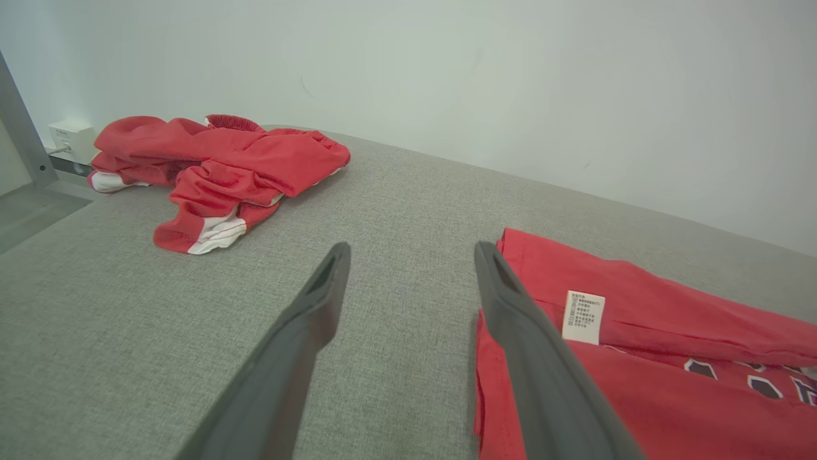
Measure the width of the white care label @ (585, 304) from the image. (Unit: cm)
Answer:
2.5 cm
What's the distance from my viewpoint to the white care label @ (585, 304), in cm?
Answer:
20.3 cm
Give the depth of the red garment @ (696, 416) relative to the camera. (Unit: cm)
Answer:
17.4 cm
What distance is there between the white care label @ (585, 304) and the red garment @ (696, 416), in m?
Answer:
0.088 m
